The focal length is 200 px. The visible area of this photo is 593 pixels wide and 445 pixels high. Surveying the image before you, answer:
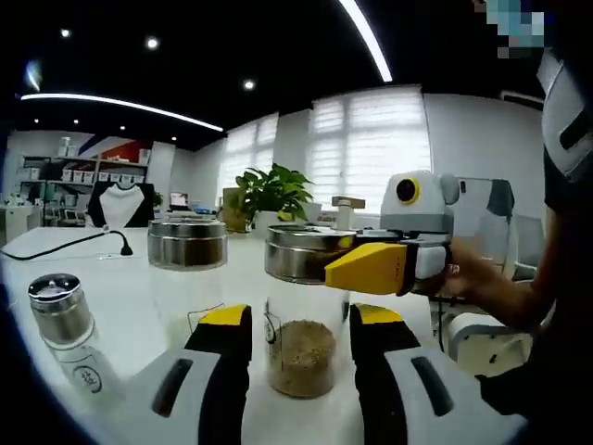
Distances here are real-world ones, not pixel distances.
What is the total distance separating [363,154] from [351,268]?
2494mm

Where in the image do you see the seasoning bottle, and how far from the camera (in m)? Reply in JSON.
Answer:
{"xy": [301, 320], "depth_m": 0.095}

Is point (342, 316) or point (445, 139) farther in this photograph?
point (445, 139)

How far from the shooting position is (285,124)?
297.3cm

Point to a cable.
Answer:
(65,246)

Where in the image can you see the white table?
(120,287)

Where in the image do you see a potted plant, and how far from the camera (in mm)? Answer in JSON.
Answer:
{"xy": [269, 190], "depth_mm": 865}

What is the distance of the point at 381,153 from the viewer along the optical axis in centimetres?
216.7

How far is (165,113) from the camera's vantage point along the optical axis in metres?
2.461

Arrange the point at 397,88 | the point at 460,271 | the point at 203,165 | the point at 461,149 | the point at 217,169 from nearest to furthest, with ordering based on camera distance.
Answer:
the point at 460,271
the point at 461,149
the point at 397,88
the point at 217,169
the point at 203,165

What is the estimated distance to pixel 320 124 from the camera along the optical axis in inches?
103.58

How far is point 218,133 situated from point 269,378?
196.99 inches

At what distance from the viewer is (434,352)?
0.164 feet

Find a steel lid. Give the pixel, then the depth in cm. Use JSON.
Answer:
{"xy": [298, 252], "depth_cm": 9.3}

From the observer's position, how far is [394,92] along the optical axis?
6.548ft

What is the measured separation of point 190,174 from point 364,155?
4.608 m

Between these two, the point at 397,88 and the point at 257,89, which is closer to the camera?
the point at 397,88

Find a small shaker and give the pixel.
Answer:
(60, 315)

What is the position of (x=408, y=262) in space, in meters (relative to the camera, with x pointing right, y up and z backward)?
(0.060, -0.024, -0.098)

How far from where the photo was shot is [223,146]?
13.093 feet

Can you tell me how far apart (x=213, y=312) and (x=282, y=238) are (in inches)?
2.37

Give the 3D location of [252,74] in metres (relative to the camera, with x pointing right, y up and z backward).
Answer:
(-0.777, 2.255, -2.321)

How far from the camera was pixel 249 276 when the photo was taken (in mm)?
361
